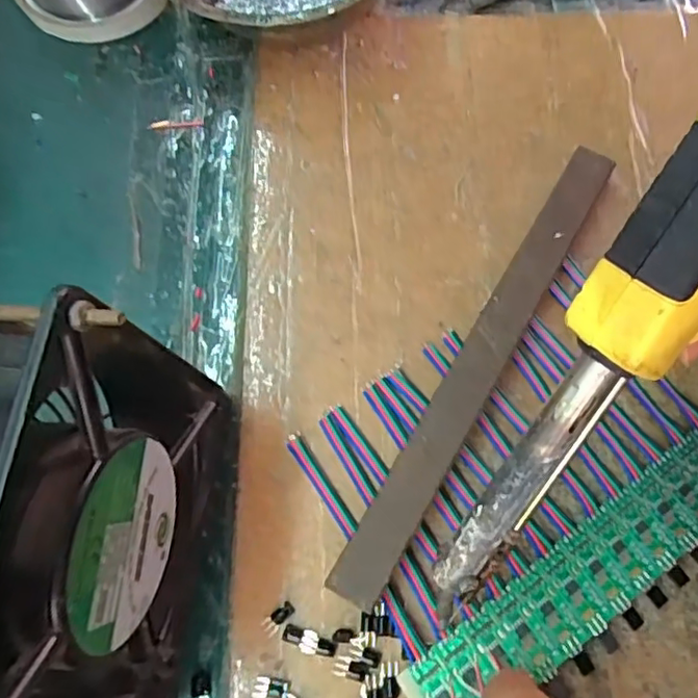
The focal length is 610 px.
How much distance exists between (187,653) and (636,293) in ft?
0.683

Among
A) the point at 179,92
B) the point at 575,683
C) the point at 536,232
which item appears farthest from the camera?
the point at 179,92

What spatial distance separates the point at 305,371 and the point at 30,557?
12.1 cm

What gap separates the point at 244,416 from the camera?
0.266 metres

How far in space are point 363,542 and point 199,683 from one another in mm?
79

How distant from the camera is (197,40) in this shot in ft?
1.082

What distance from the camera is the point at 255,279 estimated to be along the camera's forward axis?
28.4cm

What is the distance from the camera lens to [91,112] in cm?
32.4

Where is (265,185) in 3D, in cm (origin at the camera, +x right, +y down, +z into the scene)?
(-3.6, -7.8, 29.7)

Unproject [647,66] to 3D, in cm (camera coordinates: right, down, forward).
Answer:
(16.2, -15.4, 29.6)

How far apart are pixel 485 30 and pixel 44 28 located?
228 millimetres

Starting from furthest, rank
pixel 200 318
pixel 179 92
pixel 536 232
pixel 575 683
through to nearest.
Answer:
pixel 179 92
pixel 200 318
pixel 536 232
pixel 575 683

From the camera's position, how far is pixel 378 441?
0.842 ft

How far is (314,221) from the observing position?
0.948ft

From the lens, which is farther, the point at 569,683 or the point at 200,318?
the point at 200,318

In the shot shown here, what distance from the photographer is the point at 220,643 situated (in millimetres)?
247

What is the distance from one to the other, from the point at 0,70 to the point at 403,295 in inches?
9.31

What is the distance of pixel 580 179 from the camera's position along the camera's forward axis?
260 mm

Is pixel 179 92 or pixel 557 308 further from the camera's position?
pixel 179 92

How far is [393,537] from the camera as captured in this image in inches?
9.00

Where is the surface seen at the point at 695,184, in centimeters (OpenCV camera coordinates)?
(8.7, -4.1, 13.6)

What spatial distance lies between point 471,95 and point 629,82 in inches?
3.42

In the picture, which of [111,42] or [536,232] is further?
[111,42]
